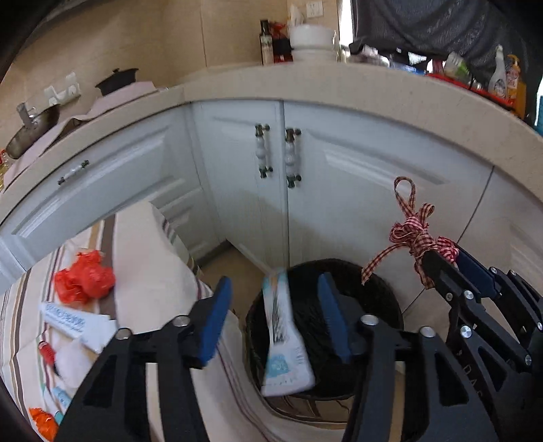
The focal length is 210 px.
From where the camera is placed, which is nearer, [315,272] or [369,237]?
[369,237]

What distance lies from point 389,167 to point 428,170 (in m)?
0.06

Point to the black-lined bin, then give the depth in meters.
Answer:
(380,289), 0.351 meters

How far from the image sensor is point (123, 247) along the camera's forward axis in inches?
9.20

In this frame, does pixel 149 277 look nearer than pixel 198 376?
No

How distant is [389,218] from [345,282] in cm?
17.4

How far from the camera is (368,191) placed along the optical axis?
0.972 ft

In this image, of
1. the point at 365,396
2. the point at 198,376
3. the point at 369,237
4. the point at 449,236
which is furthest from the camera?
the point at 369,237

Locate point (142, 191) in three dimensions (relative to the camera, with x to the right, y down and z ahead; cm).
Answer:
(-42.7, -12.0, 57.1)

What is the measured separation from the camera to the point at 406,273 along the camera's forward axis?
0.31 metres

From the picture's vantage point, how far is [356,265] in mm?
392

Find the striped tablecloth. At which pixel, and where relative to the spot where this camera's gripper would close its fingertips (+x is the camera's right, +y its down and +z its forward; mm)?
(149,258), offset (-150, 2, 86)

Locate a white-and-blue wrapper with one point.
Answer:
(285,337)

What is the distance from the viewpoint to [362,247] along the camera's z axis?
0.36 m

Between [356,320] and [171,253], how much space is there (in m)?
0.22

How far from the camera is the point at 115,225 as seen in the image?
0.27 meters

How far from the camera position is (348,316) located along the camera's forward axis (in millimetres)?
78

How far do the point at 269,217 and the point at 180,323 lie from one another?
19.17 inches

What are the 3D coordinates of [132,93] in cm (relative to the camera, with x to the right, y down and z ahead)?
(-47.8, -45.3, 46.5)

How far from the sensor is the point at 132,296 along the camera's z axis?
0.18 meters
